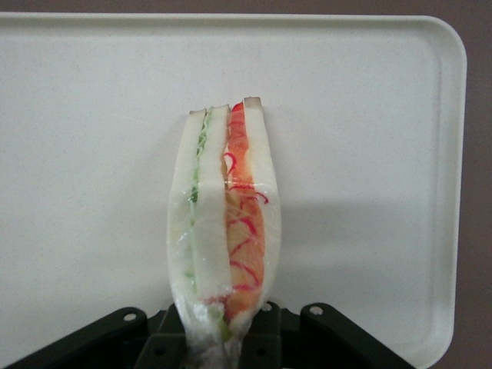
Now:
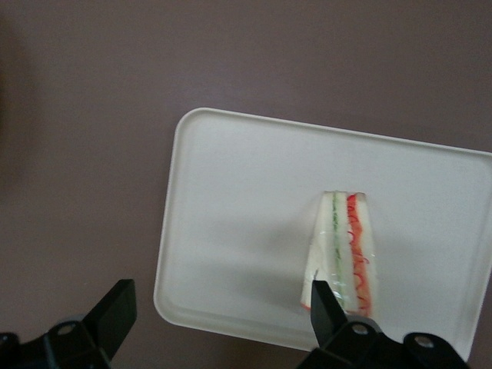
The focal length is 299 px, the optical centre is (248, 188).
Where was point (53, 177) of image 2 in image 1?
out of view
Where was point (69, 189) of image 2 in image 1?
out of view
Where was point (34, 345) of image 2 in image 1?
on the gripper
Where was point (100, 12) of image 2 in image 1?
out of view
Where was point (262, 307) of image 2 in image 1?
hidden
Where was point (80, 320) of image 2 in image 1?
on the gripper
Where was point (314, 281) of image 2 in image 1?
on the gripper
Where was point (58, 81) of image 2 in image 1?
out of view
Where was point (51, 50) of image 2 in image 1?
out of view
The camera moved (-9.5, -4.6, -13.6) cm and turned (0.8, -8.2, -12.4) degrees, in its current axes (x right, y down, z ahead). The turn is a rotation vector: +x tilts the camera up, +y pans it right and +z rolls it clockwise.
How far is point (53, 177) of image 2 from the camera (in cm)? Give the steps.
Same point in image 1: out of view, so can't triangulate
Depth ~ 37.4 cm
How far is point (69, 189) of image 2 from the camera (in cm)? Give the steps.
Same point in image 1: out of view, so can't triangulate
Depth ~ 37.3 cm
